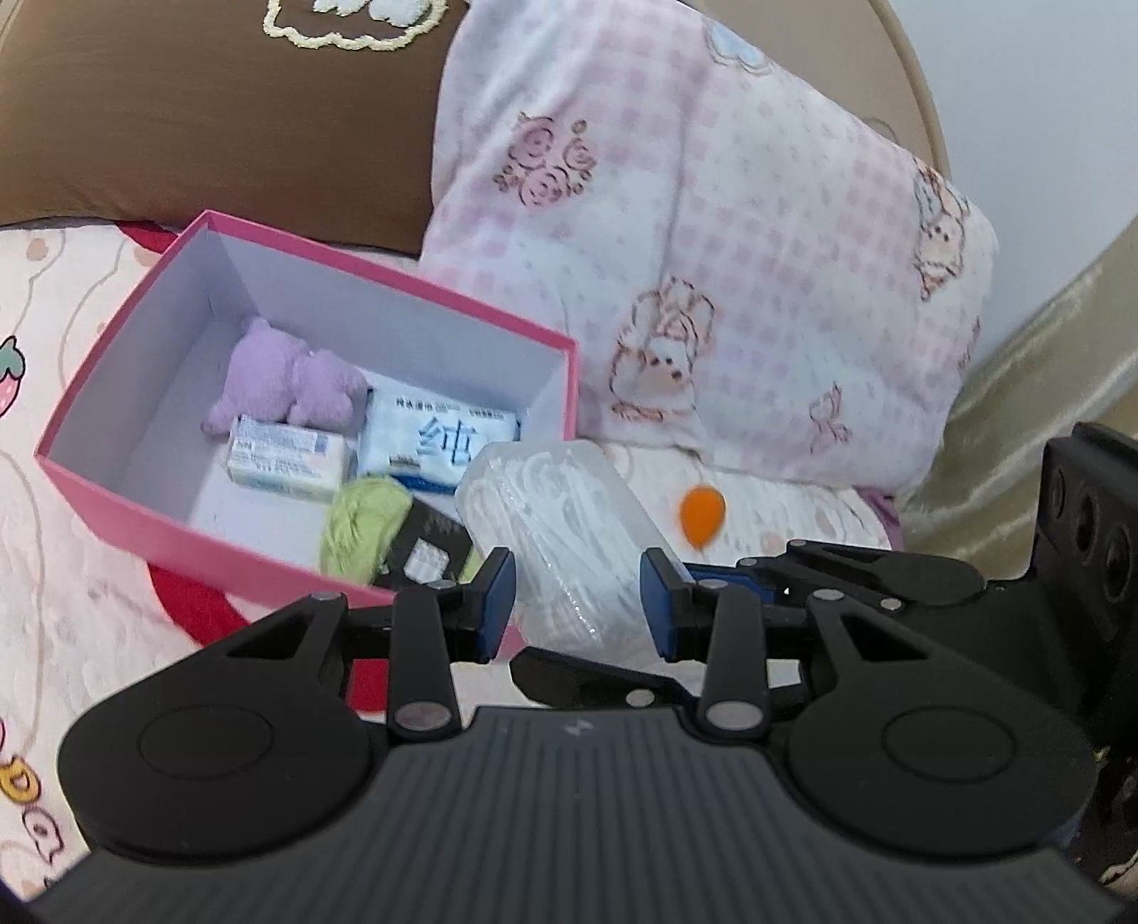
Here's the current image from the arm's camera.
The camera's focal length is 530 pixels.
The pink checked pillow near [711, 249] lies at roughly 37cm from the camera.
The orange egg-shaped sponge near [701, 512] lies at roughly 40cm from the camera.
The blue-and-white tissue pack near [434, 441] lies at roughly 33cm from the camera.
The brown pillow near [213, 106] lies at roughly 26cm from the camera.
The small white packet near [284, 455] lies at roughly 28cm from the camera.
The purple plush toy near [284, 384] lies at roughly 29cm from the camera.
